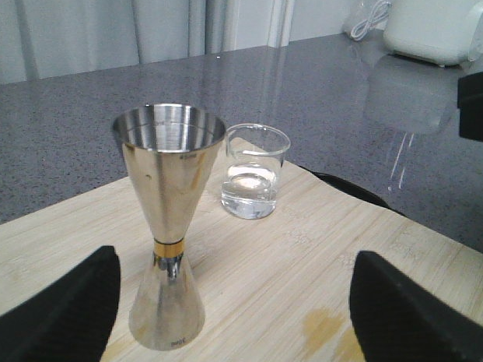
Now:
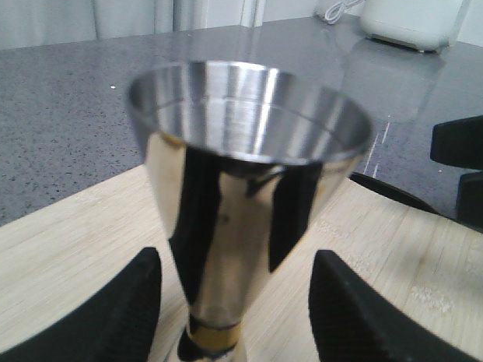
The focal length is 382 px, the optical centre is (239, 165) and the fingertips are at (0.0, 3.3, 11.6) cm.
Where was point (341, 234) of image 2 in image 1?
[298, 218]
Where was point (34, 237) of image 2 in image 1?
[79, 209]
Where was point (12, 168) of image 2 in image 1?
[68, 166]
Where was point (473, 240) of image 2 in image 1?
[407, 227]
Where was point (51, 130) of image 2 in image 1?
[97, 139]
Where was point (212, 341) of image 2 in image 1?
[163, 252]
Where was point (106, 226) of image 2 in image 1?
[127, 205]
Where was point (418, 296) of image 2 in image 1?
[343, 261]
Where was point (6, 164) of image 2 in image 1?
[64, 163]
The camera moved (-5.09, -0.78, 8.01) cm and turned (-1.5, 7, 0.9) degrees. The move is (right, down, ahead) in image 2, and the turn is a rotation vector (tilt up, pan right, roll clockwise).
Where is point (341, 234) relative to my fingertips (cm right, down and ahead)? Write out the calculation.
Same point in image 1: (298, 218)
Lens distortion: small
Corrected for the turn = (298, 218) rotated by (1.5, -7, -0.9) degrees = (251, 207)
Shift in x = 251 - 341 = -90 px
Pixels from centre = 251 - 239 = 12 px
Depth = (focal length · move right - pixels from centre · move ahead) / shift = (382 · (-5.09) - 12 · 8.01) / (-90) = (-1944.38 - 96.12) / (-90) = -2040.5 / (-90) = 22.7 cm
Right of the camera = (x - centre x) · depth / focal length = (341 - 239) · 22.7 / 382 = 6.1 cm
Down from the camera = (y - centre y) · depth / focal length = (234 - 165) · 22.7 / 382 = 4.1 cm
From the fingertips = (right, down, depth) - fingertips = (6.1, 4.1, 22.7) - (0.0, 3.3, 11.6) = (6.1, 0.8, 11.1) cm
Between the fingers? no
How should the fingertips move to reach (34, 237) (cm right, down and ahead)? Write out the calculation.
Same point in image 1: (79, 209)
Lens distortion: small
Corrected for the turn = (79, 209) rotated by (1.5, -7, -0.9) degrees = (22, 204)
Shift in y = 204 - 237 = -33 px
Pixels from centre = 204 - 165 = 39 px
Depth = (focal length · move down - pixels from centre · move ahead) / shift = (382 · (-0.78) - 39 · 8.01) / (-33) = (-297.96 - 312.39) / (-33) = -610.35 / (-33) = 18.5 cm
Right of the camera ≈ -9.8 cm
Down from the camera ≈ 3.4 cm
From the fingertips = (right, down, depth) - fingertips = (-9.8, 3.4, 18.5) - (0.0, 3.3, 11.6) = (-9.8, 0.1, 6.9) cm
Between the fingers? no
